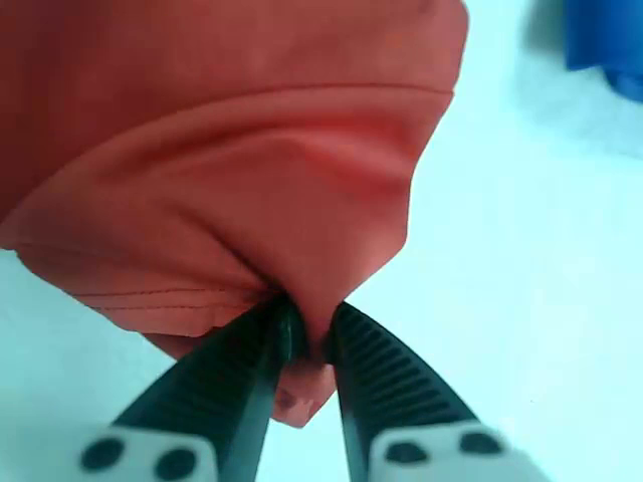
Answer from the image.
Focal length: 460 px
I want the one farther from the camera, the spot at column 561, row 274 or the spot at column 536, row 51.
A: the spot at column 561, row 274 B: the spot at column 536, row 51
A: the spot at column 561, row 274
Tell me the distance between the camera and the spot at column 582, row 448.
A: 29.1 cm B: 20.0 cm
B: 20.0 cm
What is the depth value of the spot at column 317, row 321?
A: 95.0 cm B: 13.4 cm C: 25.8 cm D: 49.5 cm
B: 13.4 cm
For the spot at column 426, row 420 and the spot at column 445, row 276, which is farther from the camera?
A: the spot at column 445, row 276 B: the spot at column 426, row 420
A: the spot at column 445, row 276
